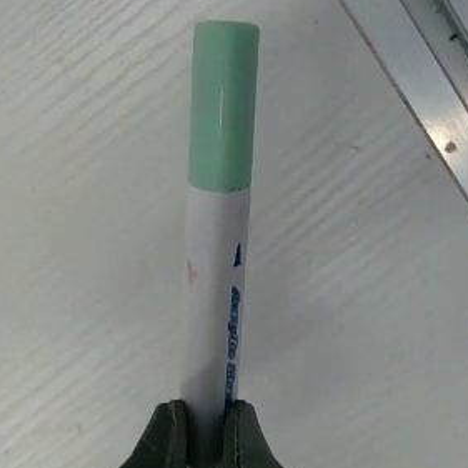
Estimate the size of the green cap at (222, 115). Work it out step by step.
Physical size ≈ 2.9 cm
Edge pixels: (219, 191), (227, 23)
Size in the image = √((227 − 219)² + (191 − 23)²) = 168 px
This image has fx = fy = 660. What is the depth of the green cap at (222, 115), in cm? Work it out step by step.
Distance from the camera = focal length × physical size ÷ size in the image = 660 × 2.9 ÷ 168 = 11.4 cm
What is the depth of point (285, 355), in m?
0.196
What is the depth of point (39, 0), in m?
0.162
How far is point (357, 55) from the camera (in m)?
0.166
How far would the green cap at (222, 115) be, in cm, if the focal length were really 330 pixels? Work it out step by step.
Distance from the camera = focal length × physical size ÷ size in the image = 330 × 2.9 ÷ 168 = 5.7 cm
